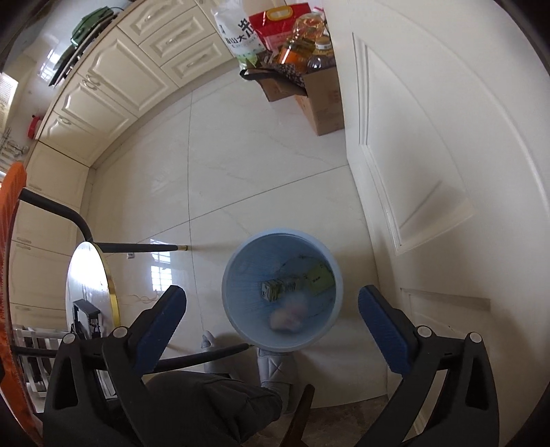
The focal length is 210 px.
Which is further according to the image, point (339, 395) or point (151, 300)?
point (151, 300)

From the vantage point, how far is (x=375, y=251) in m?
0.538

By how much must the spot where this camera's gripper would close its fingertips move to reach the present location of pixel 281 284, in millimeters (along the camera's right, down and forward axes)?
(29, 119, 426)

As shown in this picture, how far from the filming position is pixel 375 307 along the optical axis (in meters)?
0.095

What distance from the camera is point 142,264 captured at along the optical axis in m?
0.865

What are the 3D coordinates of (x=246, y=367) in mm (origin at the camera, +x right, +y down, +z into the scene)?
(-78, 476, 601)

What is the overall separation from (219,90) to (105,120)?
0.855 meters

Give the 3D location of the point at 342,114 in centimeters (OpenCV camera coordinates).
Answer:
(24.5, -37.8, 61.4)

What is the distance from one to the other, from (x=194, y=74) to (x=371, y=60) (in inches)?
46.82

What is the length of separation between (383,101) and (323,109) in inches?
16.94

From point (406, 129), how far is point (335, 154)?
520 mm

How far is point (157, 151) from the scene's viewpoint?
1022 millimetres

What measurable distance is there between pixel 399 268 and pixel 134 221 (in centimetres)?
114.3

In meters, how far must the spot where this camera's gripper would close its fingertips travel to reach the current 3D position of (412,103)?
0.205

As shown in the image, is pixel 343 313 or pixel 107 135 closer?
pixel 343 313

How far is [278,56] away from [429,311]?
0.772 meters

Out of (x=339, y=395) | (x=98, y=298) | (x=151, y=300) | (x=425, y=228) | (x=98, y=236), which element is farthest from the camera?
(x=98, y=236)

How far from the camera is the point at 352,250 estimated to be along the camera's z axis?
0.592 meters

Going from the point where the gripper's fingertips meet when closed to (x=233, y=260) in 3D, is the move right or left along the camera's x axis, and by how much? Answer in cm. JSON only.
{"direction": "left", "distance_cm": 7.4}

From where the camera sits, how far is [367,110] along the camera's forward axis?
11.09 inches

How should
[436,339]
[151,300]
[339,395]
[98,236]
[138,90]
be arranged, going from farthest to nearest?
[98,236] → [138,90] → [151,300] → [339,395] → [436,339]

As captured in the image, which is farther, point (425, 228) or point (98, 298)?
point (98, 298)

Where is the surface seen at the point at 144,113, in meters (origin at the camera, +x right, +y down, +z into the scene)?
(-0.847, -0.767, 1.103)

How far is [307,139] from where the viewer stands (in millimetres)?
726

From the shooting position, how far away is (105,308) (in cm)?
27.3

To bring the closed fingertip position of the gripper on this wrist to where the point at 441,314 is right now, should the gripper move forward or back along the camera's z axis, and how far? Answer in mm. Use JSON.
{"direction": "forward", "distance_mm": 46}

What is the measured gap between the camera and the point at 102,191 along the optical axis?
3.949ft
